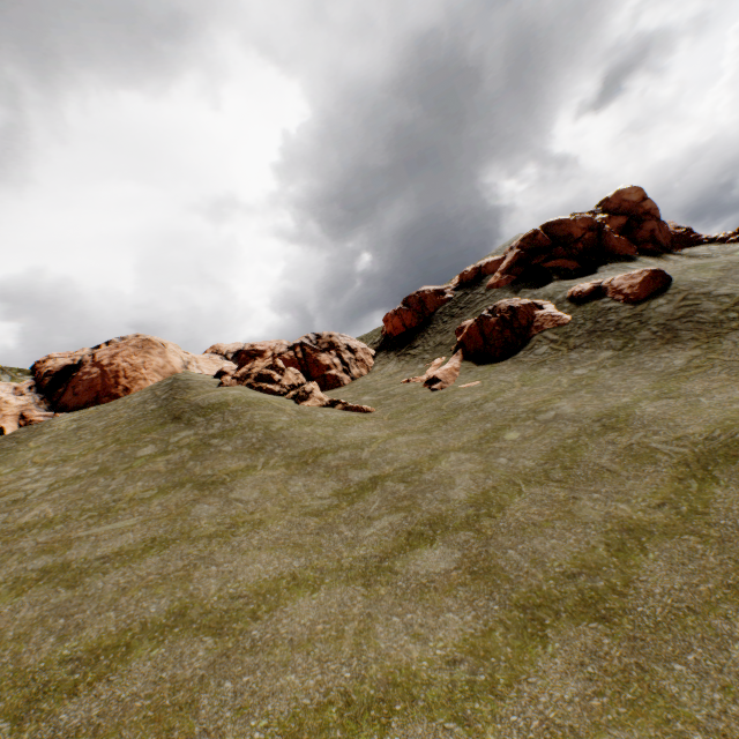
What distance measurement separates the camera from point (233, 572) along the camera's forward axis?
884 centimetres

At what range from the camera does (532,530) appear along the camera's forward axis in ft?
29.1

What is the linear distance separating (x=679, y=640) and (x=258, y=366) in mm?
25022

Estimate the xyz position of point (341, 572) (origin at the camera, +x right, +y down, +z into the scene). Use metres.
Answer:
(-0.66, 4.76, 8.68)

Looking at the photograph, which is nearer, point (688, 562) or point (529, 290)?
point (688, 562)

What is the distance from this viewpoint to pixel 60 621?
7.89 m

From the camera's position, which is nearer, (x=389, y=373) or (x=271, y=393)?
(x=271, y=393)

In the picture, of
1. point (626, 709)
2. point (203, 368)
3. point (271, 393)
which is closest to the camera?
point (626, 709)

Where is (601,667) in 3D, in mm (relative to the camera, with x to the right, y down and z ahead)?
(3620, 4667, 5777)

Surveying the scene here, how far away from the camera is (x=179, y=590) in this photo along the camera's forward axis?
329 inches

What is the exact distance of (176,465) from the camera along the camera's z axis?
1472cm

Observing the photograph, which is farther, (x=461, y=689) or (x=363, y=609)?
(x=363, y=609)

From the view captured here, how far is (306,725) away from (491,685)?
289 centimetres

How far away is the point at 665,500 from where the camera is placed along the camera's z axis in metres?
8.65

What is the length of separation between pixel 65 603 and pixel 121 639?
231cm

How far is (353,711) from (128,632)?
4.97m

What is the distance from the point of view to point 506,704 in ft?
18.1

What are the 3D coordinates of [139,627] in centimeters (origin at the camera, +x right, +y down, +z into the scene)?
(-468, 524, 751)

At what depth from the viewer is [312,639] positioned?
6871mm

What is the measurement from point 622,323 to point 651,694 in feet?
59.6

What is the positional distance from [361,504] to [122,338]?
56581 millimetres

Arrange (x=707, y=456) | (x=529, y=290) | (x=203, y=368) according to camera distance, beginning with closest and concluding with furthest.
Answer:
(x=707, y=456), (x=529, y=290), (x=203, y=368)

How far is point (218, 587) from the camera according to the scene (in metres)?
8.38
